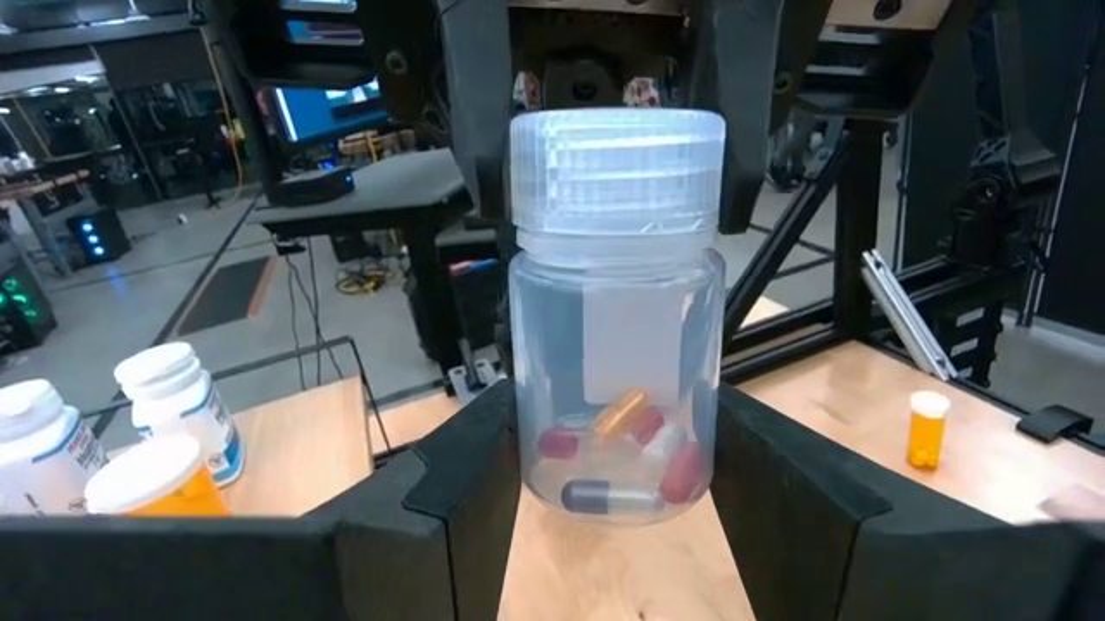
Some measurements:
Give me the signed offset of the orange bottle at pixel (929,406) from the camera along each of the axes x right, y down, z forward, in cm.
(29.0, 7.0, 43.1)

